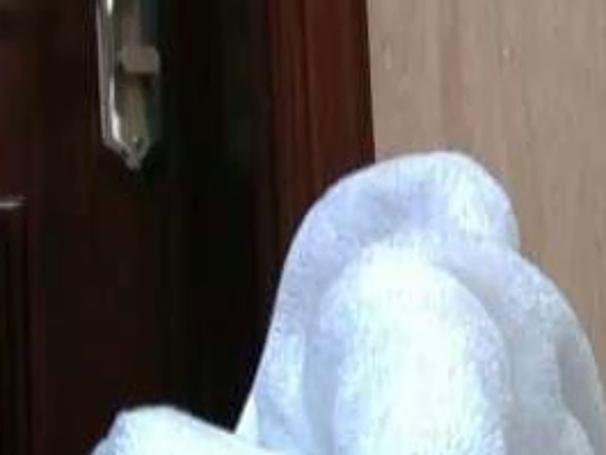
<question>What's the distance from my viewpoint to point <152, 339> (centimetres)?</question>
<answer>Around 53.2 centimetres.</answer>
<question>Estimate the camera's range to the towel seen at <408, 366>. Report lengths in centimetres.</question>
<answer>The camera is 20.1 centimetres from the towel seen at <408, 366>.</answer>
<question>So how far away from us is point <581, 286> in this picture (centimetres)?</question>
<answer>About 59.2 centimetres from the camera.</answer>
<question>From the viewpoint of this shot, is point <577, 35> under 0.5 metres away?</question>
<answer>No</answer>
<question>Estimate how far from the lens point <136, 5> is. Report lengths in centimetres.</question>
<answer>The camera is 53.9 centimetres from point <136, 5>.</answer>
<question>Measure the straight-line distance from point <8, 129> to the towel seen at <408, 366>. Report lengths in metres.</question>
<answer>approx 0.380 metres</answer>
